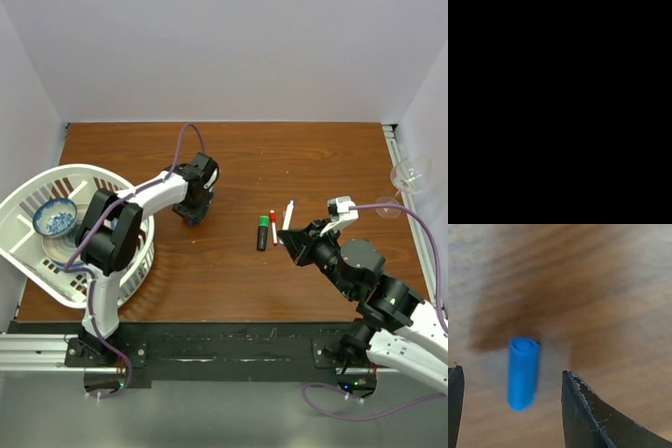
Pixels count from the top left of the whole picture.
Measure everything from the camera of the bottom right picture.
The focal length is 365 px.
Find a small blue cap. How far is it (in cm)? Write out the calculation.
Pixel: (523, 372)
Edges: (507, 374), (539, 375)
Apparent size = sqrt((539 - 507)^2 + (375 - 374)^2) = 32 px
Actual size ≈ 1.4 cm
Distance = focal length * actual size / apparent size = 365 * 1.4 / 32 = 16.0 cm
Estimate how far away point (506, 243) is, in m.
0.136
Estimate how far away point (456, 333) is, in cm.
15.8
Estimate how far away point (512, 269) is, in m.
0.140
